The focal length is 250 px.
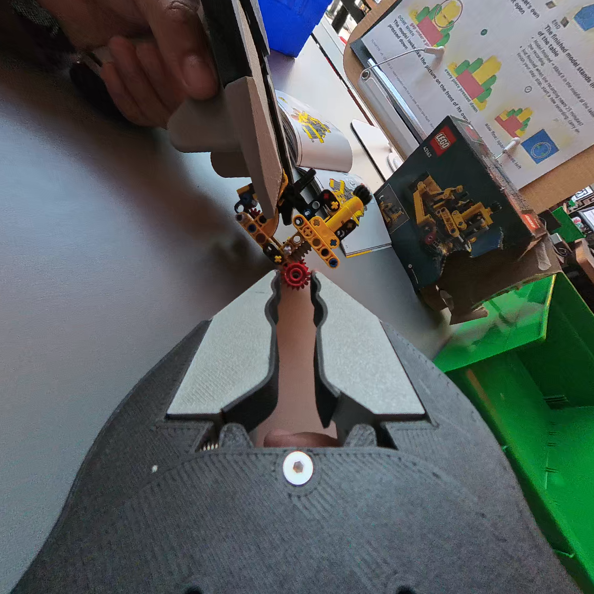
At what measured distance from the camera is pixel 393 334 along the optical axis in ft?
0.294

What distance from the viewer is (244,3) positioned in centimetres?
13.3

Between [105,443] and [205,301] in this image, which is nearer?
[105,443]

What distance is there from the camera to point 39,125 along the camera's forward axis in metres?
0.148

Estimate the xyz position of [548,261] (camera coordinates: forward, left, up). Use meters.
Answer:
(0.218, -0.221, 0.031)

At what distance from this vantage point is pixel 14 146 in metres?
0.136

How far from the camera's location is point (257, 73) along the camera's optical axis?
0.132m

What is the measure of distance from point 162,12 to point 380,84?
303 mm

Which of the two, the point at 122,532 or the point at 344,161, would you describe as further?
the point at 344,161

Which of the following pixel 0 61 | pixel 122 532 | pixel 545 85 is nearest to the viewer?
pixel 122 532

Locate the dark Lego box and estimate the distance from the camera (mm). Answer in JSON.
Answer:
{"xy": [456, 205], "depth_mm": 254}

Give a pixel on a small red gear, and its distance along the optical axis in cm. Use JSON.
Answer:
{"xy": [295, 273], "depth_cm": 14.8}

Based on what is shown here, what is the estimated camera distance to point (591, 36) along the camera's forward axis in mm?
264

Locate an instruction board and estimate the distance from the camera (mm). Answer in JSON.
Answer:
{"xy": [482, 64], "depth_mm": 298}

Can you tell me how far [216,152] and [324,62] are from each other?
0.486 meters

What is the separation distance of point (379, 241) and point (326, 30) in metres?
0.644

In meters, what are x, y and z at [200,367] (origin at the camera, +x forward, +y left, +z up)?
(0.076, 0.030, -0.021)

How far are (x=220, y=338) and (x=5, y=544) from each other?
10.0cm

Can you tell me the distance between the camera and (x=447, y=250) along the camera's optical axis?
0.877 ft

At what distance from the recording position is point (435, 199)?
0.884 feet
